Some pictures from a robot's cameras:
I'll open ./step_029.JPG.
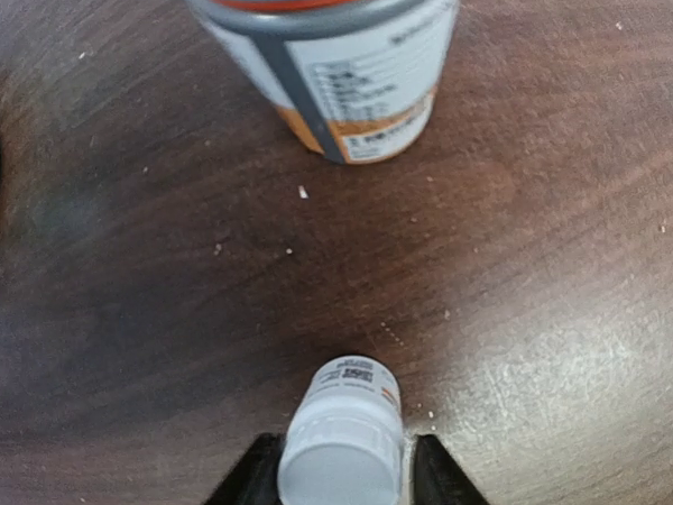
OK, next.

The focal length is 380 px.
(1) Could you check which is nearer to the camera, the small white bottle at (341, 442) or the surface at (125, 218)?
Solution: the small white bottle at (341, 442)
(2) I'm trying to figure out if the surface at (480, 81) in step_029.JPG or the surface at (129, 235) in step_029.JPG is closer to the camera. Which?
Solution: the surface at (480, 81) in step_029.JPG
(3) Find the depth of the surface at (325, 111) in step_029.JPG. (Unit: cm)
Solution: 7.9 centimeters
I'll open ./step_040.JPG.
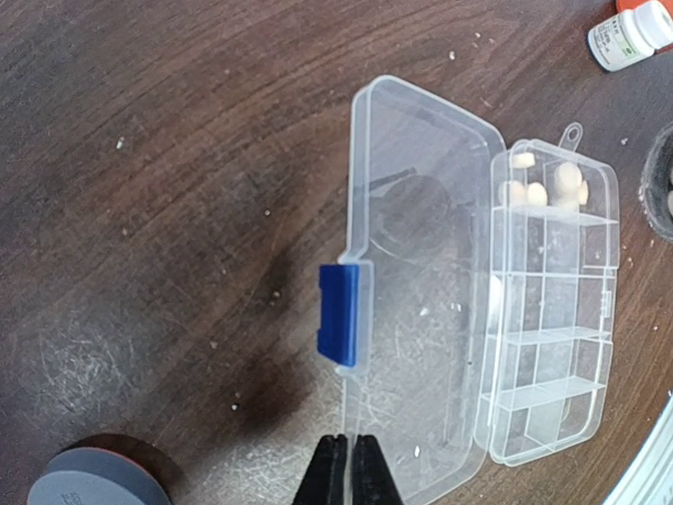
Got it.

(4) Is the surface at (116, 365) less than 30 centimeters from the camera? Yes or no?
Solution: yes
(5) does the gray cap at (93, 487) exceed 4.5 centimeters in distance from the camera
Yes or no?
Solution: yes
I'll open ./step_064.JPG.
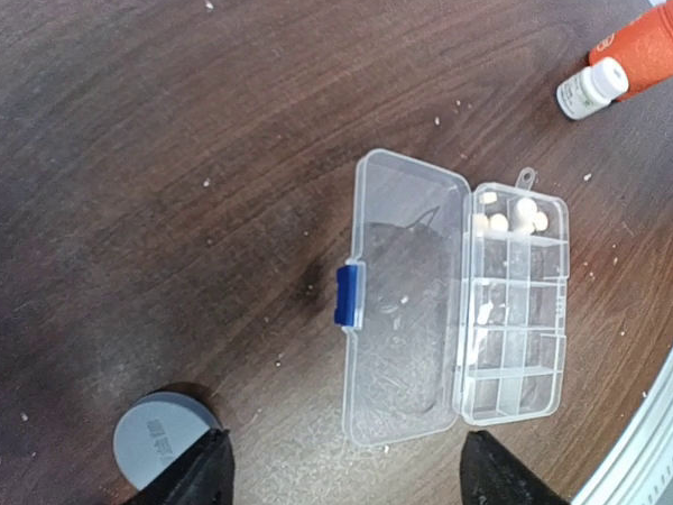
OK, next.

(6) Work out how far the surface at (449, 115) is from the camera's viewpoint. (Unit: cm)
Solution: 20.5 centimeters
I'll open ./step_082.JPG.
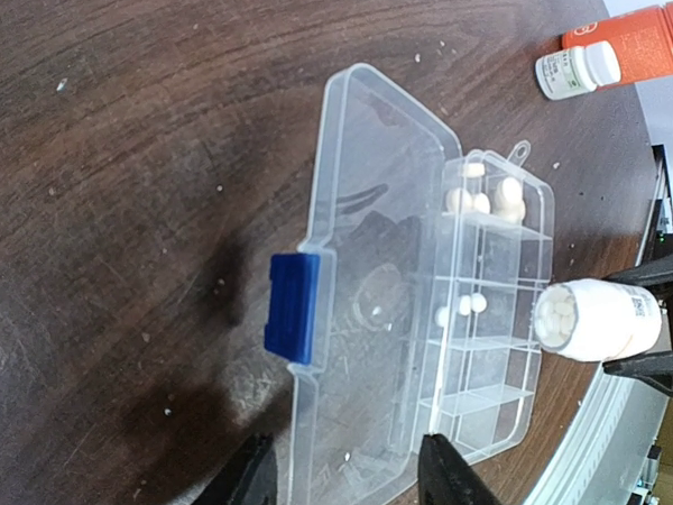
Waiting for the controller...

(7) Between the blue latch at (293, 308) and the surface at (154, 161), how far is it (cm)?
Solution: 5.4 centimeters
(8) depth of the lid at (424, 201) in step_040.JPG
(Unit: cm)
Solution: 12.7 centimeters
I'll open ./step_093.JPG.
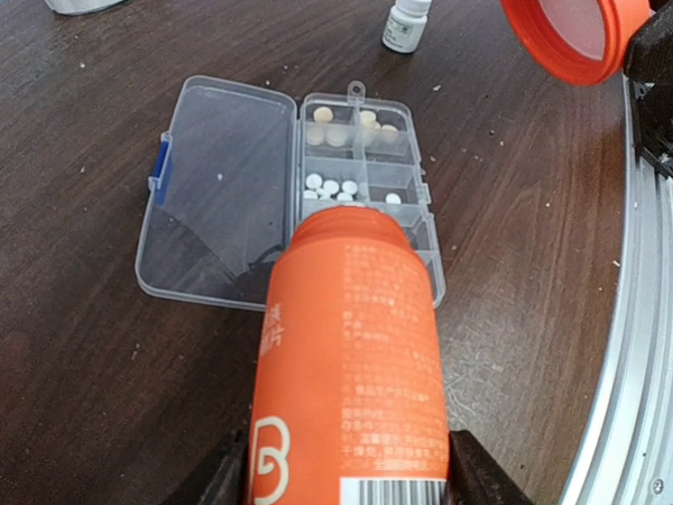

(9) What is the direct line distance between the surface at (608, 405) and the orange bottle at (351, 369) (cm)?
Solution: 18.8 centimeters
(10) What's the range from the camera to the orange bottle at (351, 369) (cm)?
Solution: 7.9 centimeters
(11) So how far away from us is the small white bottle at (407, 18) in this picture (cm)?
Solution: 24.6 centimeters
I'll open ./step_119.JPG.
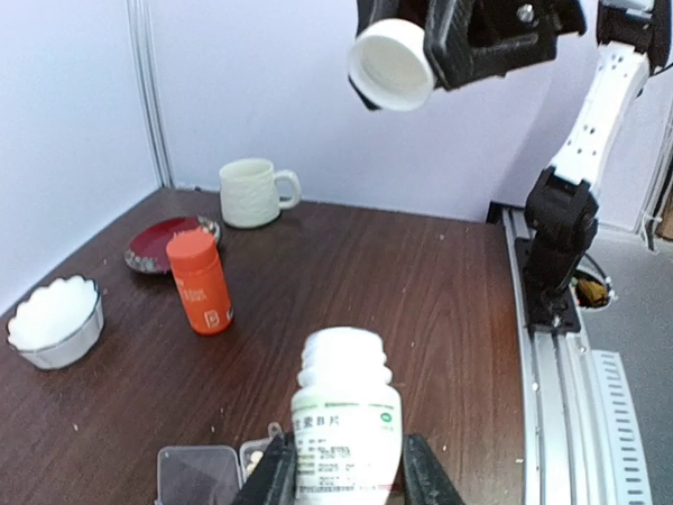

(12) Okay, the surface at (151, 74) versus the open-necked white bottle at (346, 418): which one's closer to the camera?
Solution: the open-necked white bottle at (346, 418)
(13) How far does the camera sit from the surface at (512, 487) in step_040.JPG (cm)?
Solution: 14.3 centimeters
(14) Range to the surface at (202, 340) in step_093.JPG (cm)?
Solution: 15.4 centimeters
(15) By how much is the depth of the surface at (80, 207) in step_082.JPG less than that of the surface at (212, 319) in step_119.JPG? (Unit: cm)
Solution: 31.3 centimeters
